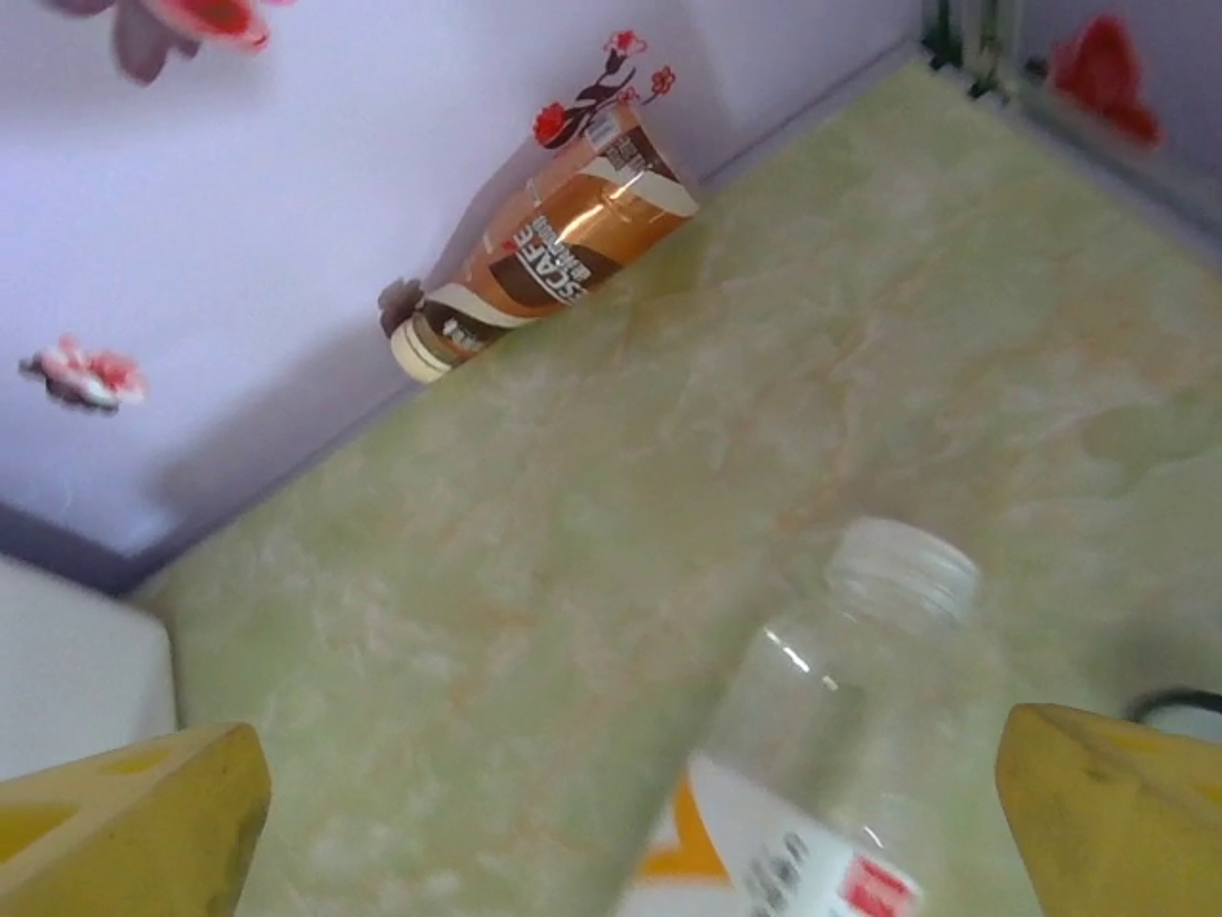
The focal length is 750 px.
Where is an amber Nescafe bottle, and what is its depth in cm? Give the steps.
Location: (608, 199)
Edges: (498, 211), (568, 302)
Span in the image = sqrt((568 - 498)**2 + (302 - 211)**2) = 115 px
Physical span ~ 5.0 cm
Depth = focal length * physical span / span in the image = 750 * 5.0 / 115 = 32.6 cm
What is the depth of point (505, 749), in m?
0.283
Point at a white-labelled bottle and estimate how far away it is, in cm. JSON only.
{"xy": [799, 812], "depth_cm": 18.1}
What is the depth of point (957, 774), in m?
0.224
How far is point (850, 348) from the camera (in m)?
0.299
